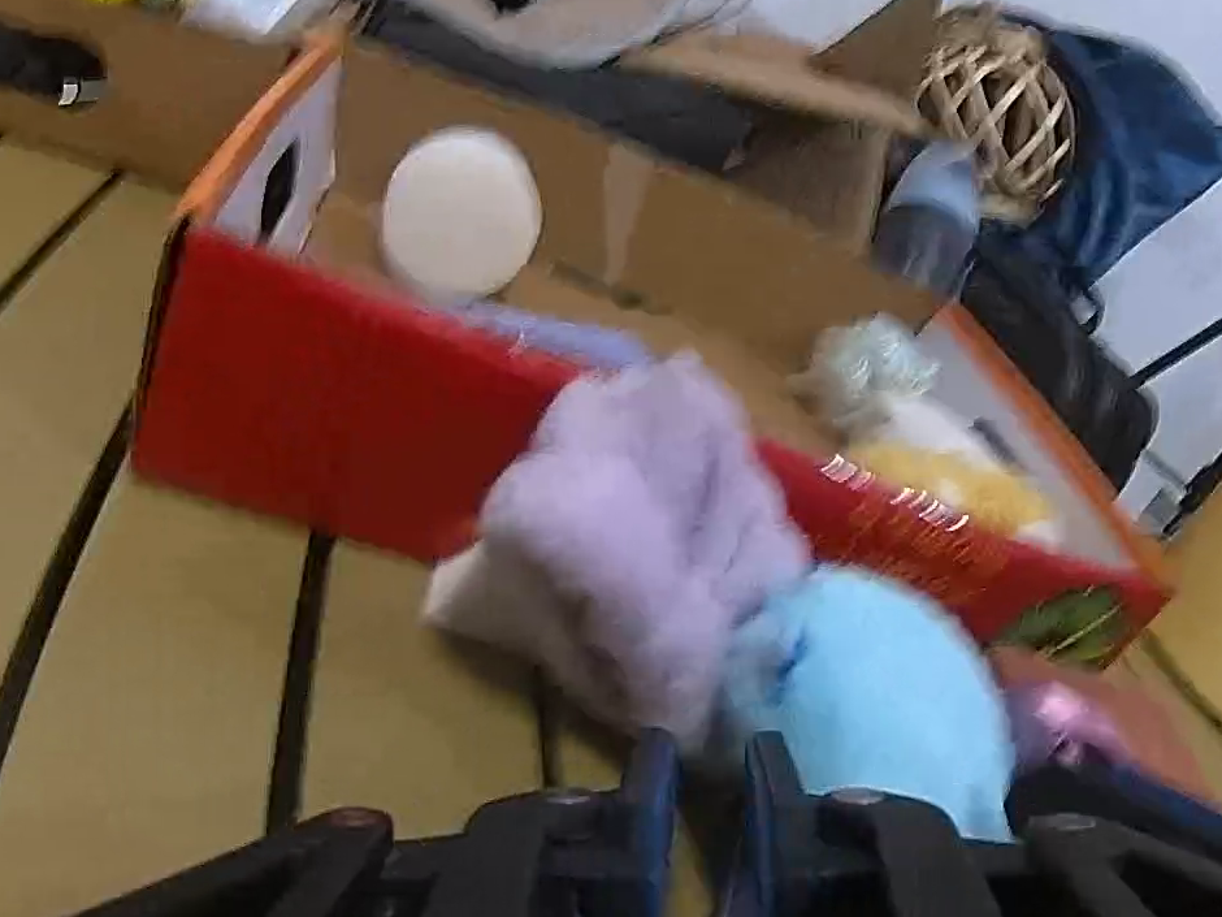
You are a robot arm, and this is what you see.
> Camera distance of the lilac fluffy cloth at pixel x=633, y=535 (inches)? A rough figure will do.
About 7 inches
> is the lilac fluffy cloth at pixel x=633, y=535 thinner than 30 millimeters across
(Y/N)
N
